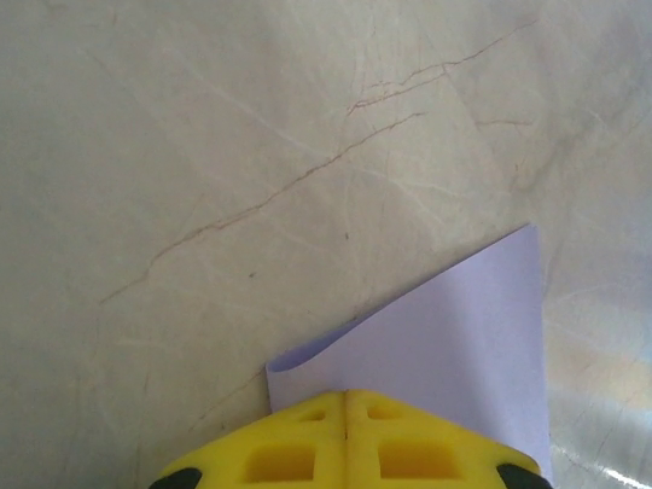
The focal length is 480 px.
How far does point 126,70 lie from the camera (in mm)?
65

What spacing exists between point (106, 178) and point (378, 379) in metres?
0.066

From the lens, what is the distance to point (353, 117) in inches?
3.53

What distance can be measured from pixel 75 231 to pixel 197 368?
28mm

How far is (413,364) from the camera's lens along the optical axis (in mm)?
107

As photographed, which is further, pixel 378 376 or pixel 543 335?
pixel 543 335

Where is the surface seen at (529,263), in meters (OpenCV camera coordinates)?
(0.059, 0.006, 0.135)

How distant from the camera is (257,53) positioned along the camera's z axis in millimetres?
76

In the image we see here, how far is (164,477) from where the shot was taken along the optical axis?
0.062 m

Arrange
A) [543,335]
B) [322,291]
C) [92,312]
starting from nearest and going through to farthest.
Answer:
1. [92,312]
2. [322,291]
3. [543,335]

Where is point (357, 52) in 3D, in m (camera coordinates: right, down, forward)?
(0.006, -0.036, 0.089)

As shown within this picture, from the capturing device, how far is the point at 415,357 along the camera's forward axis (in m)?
0.107

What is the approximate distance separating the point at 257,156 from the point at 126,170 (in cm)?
2.1

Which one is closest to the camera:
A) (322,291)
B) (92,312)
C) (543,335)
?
(92,312)

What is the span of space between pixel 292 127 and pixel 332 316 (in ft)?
0.119

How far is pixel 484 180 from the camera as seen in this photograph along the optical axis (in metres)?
0.117

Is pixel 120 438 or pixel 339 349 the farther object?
pixel 339 349

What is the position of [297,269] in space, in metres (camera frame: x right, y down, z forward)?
(-0.005, 0.005, 0.085)

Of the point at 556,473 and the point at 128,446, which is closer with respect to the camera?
the point at 128,446

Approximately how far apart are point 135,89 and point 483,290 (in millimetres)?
93

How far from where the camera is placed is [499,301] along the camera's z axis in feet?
0.415

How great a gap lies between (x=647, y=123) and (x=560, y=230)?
0.261ft

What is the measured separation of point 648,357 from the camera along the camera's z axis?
20.7 cm
